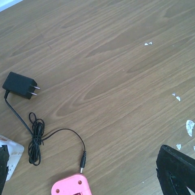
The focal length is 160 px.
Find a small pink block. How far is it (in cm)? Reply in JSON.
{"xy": [71, 186], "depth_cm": 23.9}
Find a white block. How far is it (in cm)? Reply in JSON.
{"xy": [12, 151], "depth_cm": 23.0}
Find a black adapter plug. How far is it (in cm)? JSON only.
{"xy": [19, 86], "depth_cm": 28.3}
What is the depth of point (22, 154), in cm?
27.3
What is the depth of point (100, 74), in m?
0.309
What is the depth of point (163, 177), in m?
0.086
